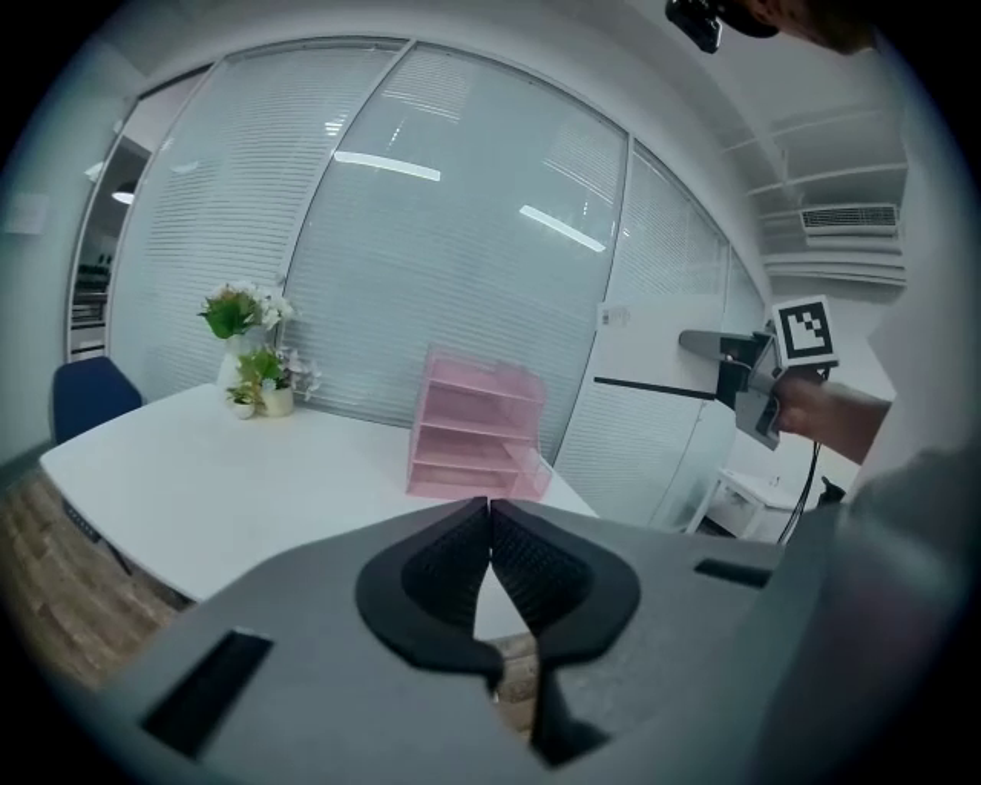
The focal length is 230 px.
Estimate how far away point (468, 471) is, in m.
0.581
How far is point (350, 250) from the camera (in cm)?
58.9
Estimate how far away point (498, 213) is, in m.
0.685
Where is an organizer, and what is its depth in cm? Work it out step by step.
Position in the image: (475, 430)
Endpoints: (416, 421), (538, 435)
Size in pixels = sqrt((538 - 416)**2 + (435 - 421)**2) = 123 px
True size ~ 25.3 cm
Depth = focal length * true size / size in pixels = 230 * 25.3 / 123 = 47.3 cm
